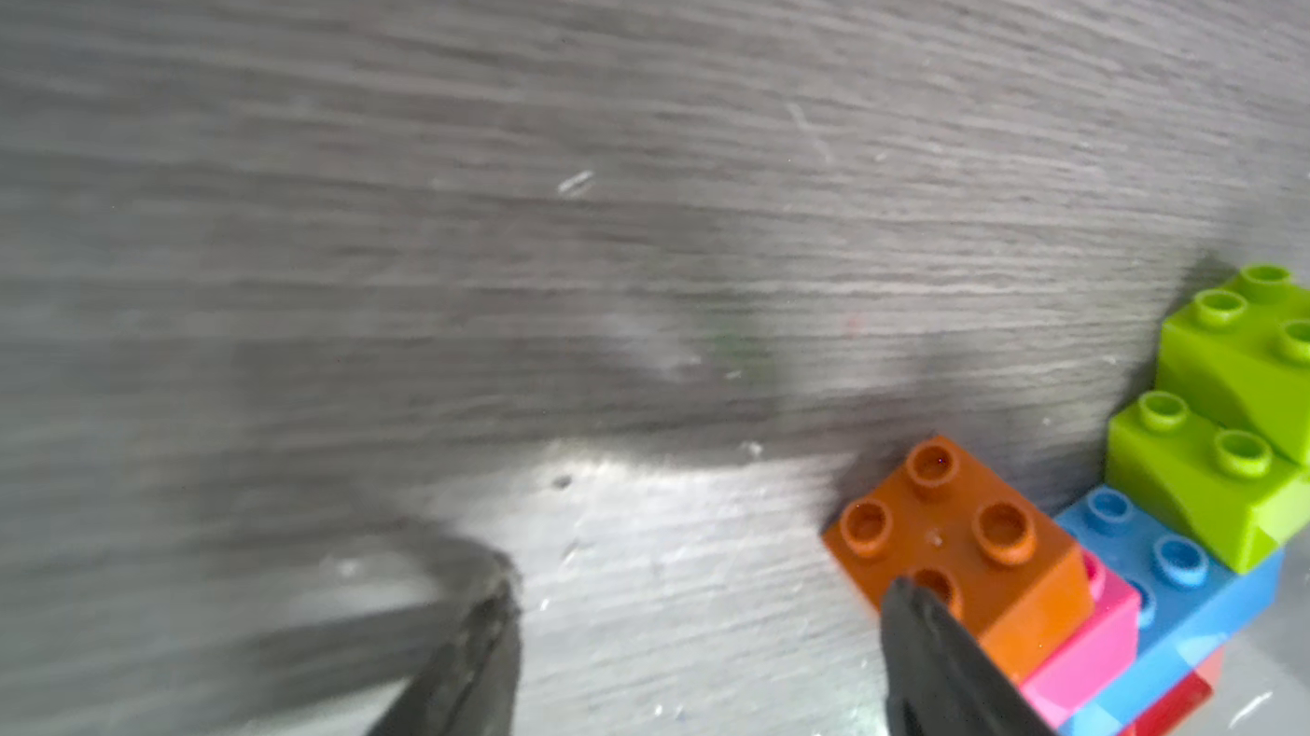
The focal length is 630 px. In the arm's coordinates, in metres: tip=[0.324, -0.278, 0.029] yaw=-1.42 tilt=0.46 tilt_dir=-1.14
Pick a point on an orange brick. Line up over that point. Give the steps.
Orange brick: at (948, 527)
Where the gripper would land: (660, 579)
Gap right in the picture: about 0.047 m
Gap up in the picture: about 0.005 m
Picture right, in the arm's axes = (cos(yaw), sin(yaw)) = (cos(-1.42), sin(-1.42)) = (0.150, -0.989)
Picture up, in the arm's axes = (-sin(yaw), cos(yaw)) = (0.989, 0.150)
Move = gap right * picture right + gap up * picture up = 0.047 * (0.150, -0.989) + 0.005 * (0.989, 0.150) = (0.012, -0.046) m
New position = tip + move = (0.324, -0.278) + (0.012, -0.046) = (0.336, -0.324) m
Length of the move = sqrt(0.012^2 + (-0.046)^2) = 0.048 m
Lined up before moving (within 0.02 m)? 0.048 >= 0.02, so no
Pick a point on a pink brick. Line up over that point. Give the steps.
Pink brick: at (1091, 659)
Where the gripper would land: (660, 579)
Gap right in the picture: about 0.064 m
Gap up in the picture: about -0.013 m
Picture right, in the arm's axes = (cos(yaw), sin(yaw)) = (cos(-1.42), sin(-1.42)) = (0.150, -0.989)
Picture up, in the arm's axes = (-sin(yaw), cos(yaw)) = (0.989, 0.150)
Move = gap right * picture right + gap up * picture up = 0.064 * (0.150, -0.989) + (-0.013) * (0.989, 0.150) = (-0.003, -0.065) m
New position = tip + move = (0.324, -0.278) + (-0.003, -0.065) = (0.321, -0.343) m
Length of the move = sqrt((-0.003)^2 + (-0.065)^2) = 0.065 m
Lined up before moving (within 0.02 m)? 0.065 >= 0.02, so no
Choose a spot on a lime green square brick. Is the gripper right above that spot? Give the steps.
Lime green square brick: at (1284, 360)
Where the gripper would land: (660, 579)
Gap right in the picture: about 0.124 m
Gap up in the picture: about 0.023 m
Picture right, in the arm's axes = (cos(yaw), sin(yaw)) = (cos(-1.42), sin(-1.42)) = (0.150, -0.989)
Picture up, in the arm's axes = (-sin(yaw), cos(yaw)) = (0.989, 0.150)
Move = gap right * picture right + gap up * picture up = 0.124 * (0.150, -0.989) + 0.023 * (0.989, 0.150) = (0.041, -0.119) m
New position = tip + move = (0.324, -0.278) + (0.041, -0.119) = (0.365, -0.397) m
Length of the move = sqrt(0.041^2 + (-0.119)^2) = 0.126 m
Lined up (within 0.02 m)? 0.126 >= 0.02, so no
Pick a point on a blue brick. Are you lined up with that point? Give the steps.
Blue brick: at (1203, 602)
Where the gripper would land: (660, 579)
Gap right in the picture: about 0.102 m
Gap up in the picture: about -0.020 m
Picture right, in the arm's axes = (cos(yaw), sin(yaw)) = (cos(-1.42), sin(-1.42)) = (0.150, -0.989)
Picture up, in the arm's axes = (-sin(yaw), cos(yaw)) = (0.989, 0.150)
Move = gap right * picture right + gap up * picture up = 0.102 * (0.150, -0.989) + (-0.020) * (0.989, 0.150) = (-0.004, -0.104) m
New position = tip + move = (0.324, -0.278) + (-0.004, -0.104) = (0.320, -0.382) m
Length of the move = sqrt((-0.004)^2 + (-0.104)^2) = 0.104 m
Lined up (within 0.02 m)? 0.104 >= 0.02, so no
